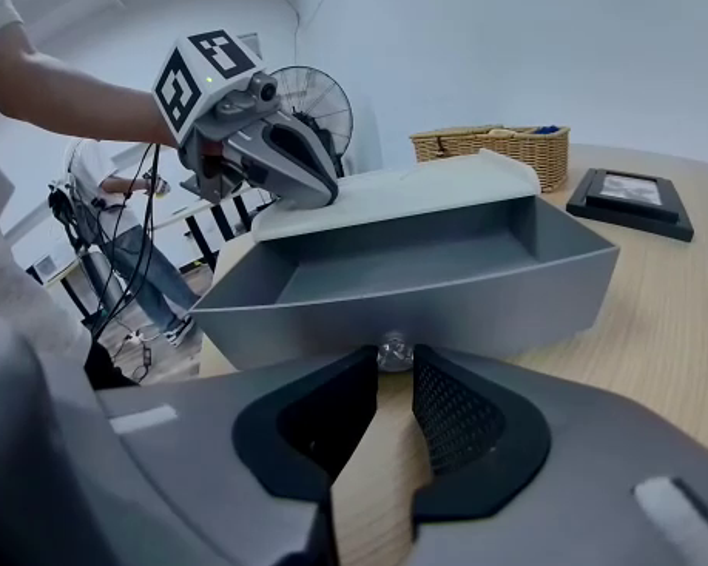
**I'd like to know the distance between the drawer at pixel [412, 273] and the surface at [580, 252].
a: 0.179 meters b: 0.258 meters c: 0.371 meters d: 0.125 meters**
d

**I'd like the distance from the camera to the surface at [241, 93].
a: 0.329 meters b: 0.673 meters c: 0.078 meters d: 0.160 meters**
d

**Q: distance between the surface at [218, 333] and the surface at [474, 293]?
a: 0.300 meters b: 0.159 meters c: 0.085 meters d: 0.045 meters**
b

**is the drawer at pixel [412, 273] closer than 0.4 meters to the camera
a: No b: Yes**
b

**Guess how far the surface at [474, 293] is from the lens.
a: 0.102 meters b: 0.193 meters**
a

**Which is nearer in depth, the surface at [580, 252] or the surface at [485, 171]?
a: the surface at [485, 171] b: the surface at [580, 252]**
b

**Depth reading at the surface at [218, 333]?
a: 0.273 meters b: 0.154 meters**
b

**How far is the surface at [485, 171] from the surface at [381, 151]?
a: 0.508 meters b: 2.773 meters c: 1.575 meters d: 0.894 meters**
c

